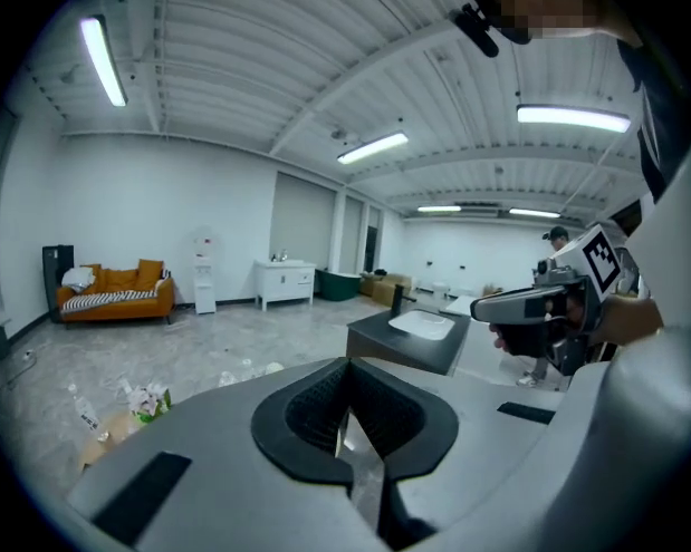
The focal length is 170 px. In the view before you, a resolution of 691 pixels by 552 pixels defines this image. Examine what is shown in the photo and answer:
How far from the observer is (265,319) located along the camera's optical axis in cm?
236.4

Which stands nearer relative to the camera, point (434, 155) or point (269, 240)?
point (434, 155)

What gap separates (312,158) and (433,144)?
226.7cm

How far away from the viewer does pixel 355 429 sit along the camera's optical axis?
2.878 feet

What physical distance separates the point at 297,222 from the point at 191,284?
2.332 m

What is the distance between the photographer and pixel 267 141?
2302mm

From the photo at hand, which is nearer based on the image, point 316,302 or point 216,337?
point 216,337

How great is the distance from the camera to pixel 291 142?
237.9 centimetres

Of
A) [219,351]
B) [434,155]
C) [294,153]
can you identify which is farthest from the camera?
[294,153]

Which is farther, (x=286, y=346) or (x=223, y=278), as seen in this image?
(x=223, y=278)

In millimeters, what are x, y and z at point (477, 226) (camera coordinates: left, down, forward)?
(-3769, -1405, 4017)

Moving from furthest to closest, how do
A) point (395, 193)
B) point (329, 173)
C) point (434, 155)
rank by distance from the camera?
point (395, 193) > point (329, 173) > point (434, 155)

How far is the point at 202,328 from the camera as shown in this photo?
5.682ft

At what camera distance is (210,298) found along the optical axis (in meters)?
2.173

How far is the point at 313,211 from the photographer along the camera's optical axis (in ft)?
11.979

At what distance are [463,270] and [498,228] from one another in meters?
1.569

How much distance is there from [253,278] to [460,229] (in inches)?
216.31

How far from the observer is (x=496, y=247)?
3.709 metres

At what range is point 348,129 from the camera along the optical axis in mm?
2018

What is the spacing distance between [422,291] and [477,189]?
338.5 cm

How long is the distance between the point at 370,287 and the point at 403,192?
9.100 feet

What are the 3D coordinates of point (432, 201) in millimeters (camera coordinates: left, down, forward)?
(-2296, -1975, 3953)

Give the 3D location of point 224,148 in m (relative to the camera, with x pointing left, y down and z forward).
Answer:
(2.027, -2.144, 2.068)
